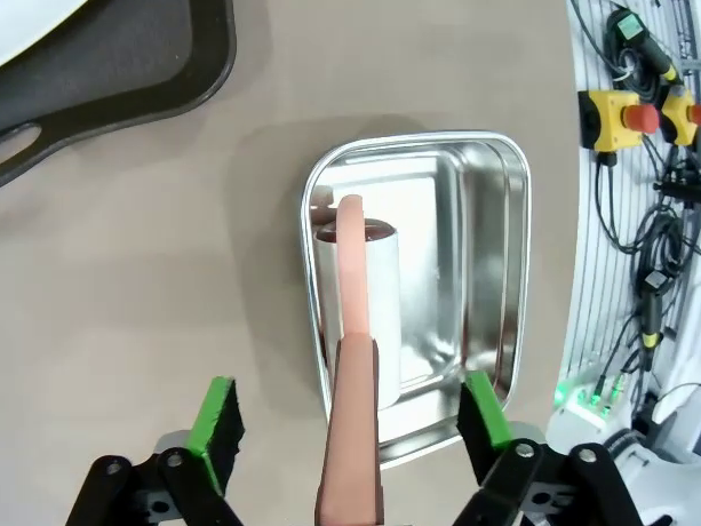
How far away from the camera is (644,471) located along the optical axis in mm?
432

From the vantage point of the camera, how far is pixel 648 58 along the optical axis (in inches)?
17.50

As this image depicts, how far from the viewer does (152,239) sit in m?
0.20

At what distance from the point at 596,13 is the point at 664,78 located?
180 mm

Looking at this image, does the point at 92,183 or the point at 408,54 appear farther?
the point at 408,54

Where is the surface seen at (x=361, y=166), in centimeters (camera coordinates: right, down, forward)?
(0.7, -5.5, 23.1)

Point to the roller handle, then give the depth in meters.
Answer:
(352, 278), 0.169 meters

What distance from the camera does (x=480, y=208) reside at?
0.24 meters

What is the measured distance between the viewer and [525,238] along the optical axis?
0.22 metres

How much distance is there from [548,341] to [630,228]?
38.8 cm

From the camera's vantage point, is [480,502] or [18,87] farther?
[18,87]

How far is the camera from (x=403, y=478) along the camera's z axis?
32.0 cm

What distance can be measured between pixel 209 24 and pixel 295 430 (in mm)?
251

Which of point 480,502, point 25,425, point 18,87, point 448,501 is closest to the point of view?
point 480,502

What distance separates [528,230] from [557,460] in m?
0.15

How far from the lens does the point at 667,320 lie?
0.68 metres

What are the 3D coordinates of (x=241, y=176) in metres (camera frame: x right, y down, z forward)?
(-0.057, -0.046, 0.211)

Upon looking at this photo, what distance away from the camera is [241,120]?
0.20 meters
